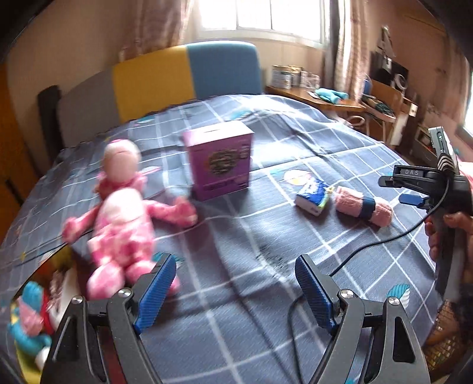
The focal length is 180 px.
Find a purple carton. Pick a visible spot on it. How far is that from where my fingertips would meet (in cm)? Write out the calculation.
Where the fingertips would meet: at (234, 253), depth ≈ 13.1 cm
Purple carton: at (219, 148), depth ≈ 25.6 cm
Forward = object depth − fingertip depth = 25.6 − 13.1 = 12.5 cm
Right of the fingertips ≈ -2.3 cm
Down from the fingertips ≈ -11.9 cm
Total distance = √(forward² + right² + down²) = √(12.5² + (-2.3)² + (-11.9)²) = 17.4 cm
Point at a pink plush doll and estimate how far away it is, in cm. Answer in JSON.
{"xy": [122, 243], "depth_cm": 18.1}
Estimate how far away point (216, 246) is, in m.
0.245
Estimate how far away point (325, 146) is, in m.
0.450
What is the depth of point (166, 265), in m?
0.101
